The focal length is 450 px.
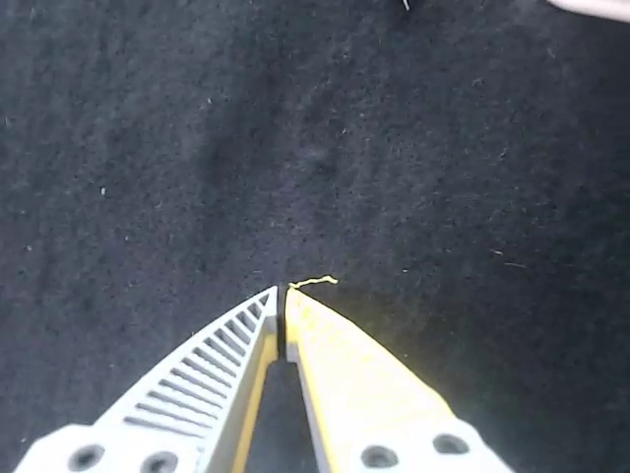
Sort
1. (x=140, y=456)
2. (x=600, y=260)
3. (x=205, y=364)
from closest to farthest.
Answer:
1. (x=140, y=456)
2. (x=205, y=364)
3. (x=600, y=260)

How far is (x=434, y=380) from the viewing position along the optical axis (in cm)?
13.0

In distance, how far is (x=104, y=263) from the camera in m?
0.146

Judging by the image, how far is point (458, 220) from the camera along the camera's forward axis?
13.3 cm

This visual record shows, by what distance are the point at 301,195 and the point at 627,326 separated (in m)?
0.100

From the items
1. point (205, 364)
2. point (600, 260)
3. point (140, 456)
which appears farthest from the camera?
point (600, 260)

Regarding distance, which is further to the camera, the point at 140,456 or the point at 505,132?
the point at 505,132

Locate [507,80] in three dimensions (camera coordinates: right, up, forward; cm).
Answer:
(6.1, 4.5, 13.4)

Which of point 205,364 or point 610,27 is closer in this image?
point 205,364

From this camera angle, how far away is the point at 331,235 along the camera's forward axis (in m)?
0.137

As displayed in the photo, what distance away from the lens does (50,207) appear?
15.0cm

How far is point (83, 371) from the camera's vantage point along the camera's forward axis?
0.144m

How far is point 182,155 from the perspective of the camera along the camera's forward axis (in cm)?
14.5

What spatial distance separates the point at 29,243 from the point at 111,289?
0.110 feet

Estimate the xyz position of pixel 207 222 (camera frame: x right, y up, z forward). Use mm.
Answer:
(-31, 3, 143)

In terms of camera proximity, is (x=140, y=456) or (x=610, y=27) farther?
(x=610, y=27)

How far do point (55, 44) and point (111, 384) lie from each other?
0.116 meters

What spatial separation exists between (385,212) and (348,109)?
0.034m

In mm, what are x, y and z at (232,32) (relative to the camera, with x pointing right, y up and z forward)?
(-23, 65, 147)

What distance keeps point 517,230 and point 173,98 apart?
0.115 m

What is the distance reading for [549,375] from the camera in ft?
0.415

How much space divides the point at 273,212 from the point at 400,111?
0.164 ft

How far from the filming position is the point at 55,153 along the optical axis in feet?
0.496
